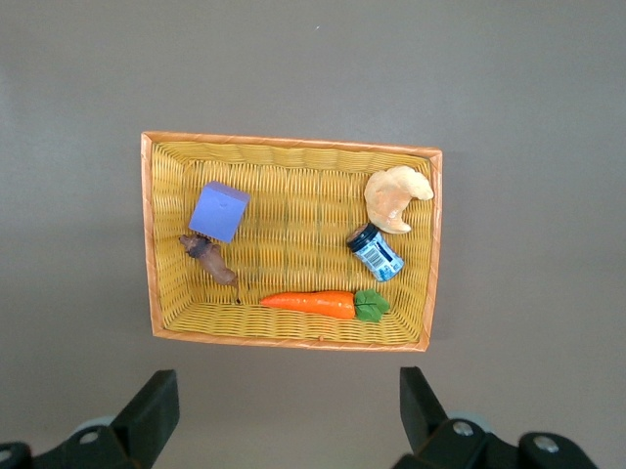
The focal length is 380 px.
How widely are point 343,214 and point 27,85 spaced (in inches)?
19.26

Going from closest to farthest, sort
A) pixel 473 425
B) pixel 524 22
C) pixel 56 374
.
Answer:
pixel 473 425 → pixel 524 22 → pixel 56 374

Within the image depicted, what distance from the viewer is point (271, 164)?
545mm

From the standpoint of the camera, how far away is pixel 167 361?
1.968ft

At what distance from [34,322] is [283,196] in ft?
1.445

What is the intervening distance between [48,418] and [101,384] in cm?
10.8

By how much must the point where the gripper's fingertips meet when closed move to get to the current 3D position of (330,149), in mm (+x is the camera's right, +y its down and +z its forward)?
(30, -173, 329)

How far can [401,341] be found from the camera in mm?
543

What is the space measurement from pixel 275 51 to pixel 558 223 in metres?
0.489

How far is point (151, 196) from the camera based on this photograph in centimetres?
49.4

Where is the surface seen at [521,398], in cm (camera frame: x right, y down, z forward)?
(33.8, 26.5, 61.3)

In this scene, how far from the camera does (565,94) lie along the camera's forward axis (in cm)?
54.0

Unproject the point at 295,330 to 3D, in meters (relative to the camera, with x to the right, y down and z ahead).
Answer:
(-0.028, 0.137, 0.547)

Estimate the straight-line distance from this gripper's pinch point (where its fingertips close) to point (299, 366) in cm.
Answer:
46.3

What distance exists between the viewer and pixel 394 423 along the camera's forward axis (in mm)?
618

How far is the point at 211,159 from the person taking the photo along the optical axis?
1.751 ft

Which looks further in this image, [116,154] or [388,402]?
[388,402]

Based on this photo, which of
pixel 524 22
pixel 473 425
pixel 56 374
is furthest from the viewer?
pixel 56 374

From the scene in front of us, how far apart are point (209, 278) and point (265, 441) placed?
0.951 ft

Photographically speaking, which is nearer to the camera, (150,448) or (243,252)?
(150,448)

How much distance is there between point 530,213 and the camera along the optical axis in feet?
1.859

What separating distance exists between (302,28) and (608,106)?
1.490 ft

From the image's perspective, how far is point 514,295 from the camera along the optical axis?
0.586 m

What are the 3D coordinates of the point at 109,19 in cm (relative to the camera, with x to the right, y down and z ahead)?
(-28.8, -30.3, 52.3)

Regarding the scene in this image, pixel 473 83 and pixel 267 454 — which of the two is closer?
pixel 473 83

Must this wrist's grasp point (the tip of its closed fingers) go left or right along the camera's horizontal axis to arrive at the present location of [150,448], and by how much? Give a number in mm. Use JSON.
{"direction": "left", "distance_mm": 44}

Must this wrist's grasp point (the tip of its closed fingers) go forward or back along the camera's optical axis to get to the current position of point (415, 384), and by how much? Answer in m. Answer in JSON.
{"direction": "back", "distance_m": 0.033}
